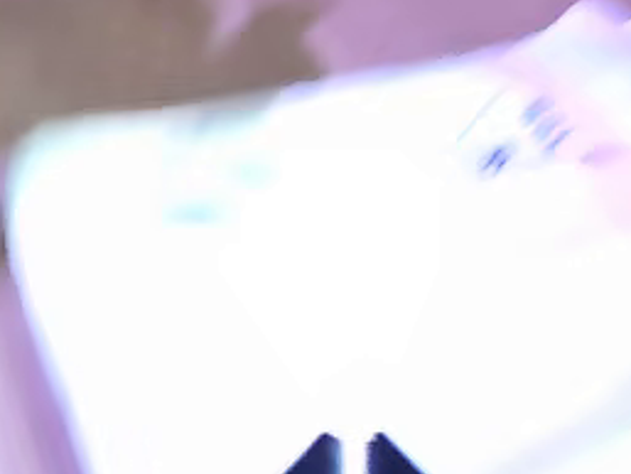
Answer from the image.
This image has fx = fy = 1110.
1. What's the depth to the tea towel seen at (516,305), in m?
The tea towel seen at (516,305) sits about 0.322m away.
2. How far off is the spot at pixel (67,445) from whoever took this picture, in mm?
Close to 302mm.
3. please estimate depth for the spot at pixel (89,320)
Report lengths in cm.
I'd say 33.0cm.
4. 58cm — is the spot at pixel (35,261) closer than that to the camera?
Yes.
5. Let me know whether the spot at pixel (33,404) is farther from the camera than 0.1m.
Yes.
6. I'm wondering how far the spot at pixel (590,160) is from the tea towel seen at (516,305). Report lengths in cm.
I'd say 6.5cm.
